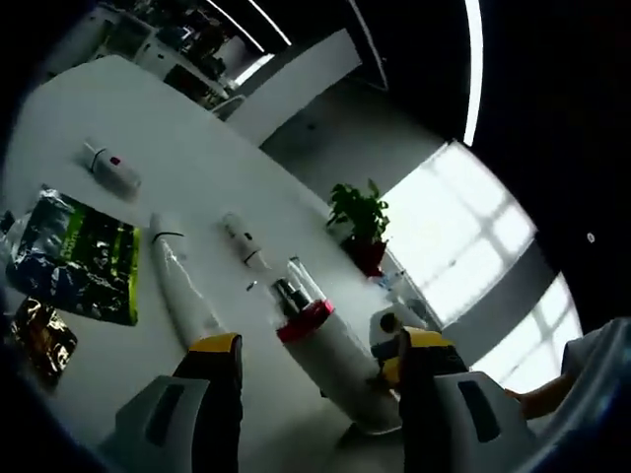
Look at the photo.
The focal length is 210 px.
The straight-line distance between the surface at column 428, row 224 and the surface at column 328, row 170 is 154 cm.
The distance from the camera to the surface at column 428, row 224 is 226 cm.
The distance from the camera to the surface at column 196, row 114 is 61 cm.
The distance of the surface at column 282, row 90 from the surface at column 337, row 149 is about 119 cm.
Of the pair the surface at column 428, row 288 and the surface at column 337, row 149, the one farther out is the surface at column 337, row 149.
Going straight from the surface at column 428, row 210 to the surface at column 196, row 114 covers 246 cm.
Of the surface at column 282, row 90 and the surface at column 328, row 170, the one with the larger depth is the surface at column 328, row 170.
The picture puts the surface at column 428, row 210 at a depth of 229 cm.
